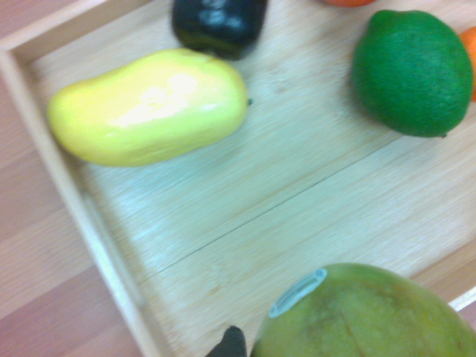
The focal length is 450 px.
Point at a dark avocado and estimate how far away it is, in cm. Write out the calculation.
Location: (219, 24)
Opposite edges: (172, 30), (261, 30)
Size in pixels = 261 - 172 = 89 px
Actual size ~ 5.1 cm
Depth = focal length * actual size / size in pixels = 450 * 5.1 / 89 = 25.8 cm
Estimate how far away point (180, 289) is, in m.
0.29
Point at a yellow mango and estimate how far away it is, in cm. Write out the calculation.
Location: (147, 106)
Opposite edges: (59, 142), (241, 77)
Size in pixels = sqrt((241 - 59)**2 + (142 - 77)**2) = 193 px
Actual size ~ 11.3 cm
Depth = focal length * actual size / size in pixels = 450 * 11.3 / 193 = 26.3 cm
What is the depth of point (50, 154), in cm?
27.4
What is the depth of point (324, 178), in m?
0.30
